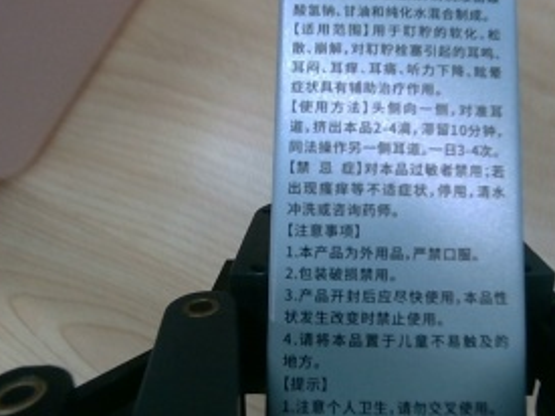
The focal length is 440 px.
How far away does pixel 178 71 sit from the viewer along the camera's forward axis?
224 mm

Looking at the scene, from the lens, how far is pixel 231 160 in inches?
8.24

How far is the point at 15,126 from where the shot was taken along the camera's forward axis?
8.07 inches

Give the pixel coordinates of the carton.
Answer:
[396,206]

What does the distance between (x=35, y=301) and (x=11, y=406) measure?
6.53 inches

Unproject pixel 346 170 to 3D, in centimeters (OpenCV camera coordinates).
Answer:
(1.1, -0.6, 7.1)

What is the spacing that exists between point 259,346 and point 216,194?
0.438 feet

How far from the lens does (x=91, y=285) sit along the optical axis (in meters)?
0.205

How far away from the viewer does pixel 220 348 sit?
6.3 cm

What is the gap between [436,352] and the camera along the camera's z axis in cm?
6.6

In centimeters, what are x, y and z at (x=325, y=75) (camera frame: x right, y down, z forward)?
(0.8, -2.2, 7.2)

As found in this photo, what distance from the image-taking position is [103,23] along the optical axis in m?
0.222

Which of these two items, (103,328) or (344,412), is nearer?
(344,412)

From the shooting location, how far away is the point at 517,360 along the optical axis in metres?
0.065

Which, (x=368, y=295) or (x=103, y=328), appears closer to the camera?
(x=368, y=295)

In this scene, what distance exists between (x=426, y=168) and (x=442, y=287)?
0.063 feet

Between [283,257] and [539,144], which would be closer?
[283,257]

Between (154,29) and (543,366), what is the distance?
0.227 meters
